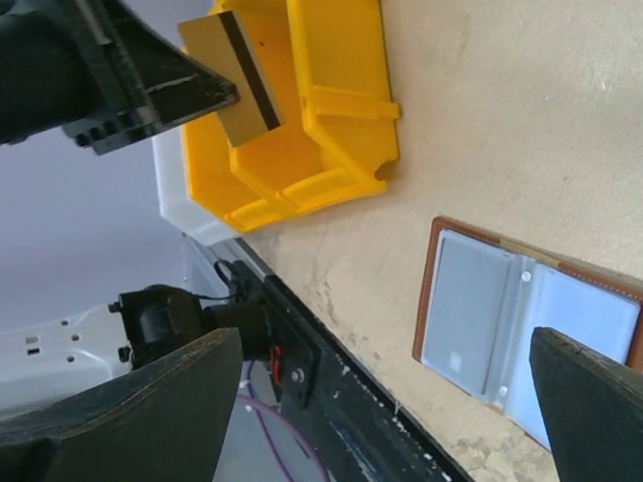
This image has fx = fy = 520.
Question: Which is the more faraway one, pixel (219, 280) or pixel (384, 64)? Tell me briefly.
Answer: Pixel (219, 280) is further away.

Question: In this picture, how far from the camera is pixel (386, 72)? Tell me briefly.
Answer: Looks like 36.9cm.

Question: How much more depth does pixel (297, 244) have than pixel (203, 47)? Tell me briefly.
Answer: 15.8cm more distance.

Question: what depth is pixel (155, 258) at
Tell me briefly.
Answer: It's 80.4cm away.

